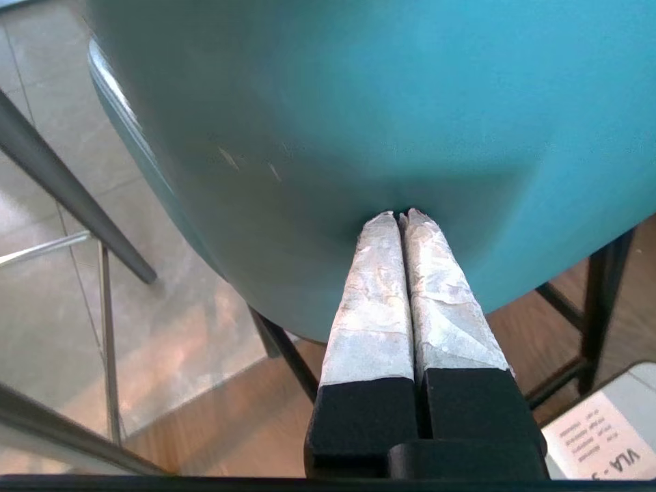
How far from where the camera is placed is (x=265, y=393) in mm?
804

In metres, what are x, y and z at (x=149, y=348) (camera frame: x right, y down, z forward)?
(-0.343, 0.199, 0.880)

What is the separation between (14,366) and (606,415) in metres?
1.010

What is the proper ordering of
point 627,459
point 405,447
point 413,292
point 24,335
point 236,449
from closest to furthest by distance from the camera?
1. point 405,447
2. point 413,292
3. point 627,459
4. point 236,449
5. point 24,335

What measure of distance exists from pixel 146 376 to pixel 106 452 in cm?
30.4

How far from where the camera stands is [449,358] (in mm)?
82

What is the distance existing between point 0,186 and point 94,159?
0.782 ft

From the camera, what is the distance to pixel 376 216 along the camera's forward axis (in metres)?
0.134

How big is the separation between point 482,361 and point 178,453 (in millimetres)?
806

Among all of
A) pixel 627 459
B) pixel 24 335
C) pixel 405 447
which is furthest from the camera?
pixel 24 335

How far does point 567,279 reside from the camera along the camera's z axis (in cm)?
84.9

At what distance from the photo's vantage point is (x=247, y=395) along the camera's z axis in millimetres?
804

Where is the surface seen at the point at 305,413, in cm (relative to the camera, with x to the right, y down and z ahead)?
(-3.9, 29.3, 77.4)

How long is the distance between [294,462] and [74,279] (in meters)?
0.630

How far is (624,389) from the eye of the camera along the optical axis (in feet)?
1.584

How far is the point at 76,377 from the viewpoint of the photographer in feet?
2.829

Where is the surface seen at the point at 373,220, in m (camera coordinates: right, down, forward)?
(0.014, -0.008, 0.132)

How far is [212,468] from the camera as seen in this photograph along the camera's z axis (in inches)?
29.17

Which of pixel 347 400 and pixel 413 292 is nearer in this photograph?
pixel 347 400

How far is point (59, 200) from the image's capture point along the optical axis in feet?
2.338

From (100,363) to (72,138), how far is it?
2.353ft

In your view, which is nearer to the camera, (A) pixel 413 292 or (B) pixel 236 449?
(A) pixel 413 292

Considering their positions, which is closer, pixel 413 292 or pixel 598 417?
pixel 413 292
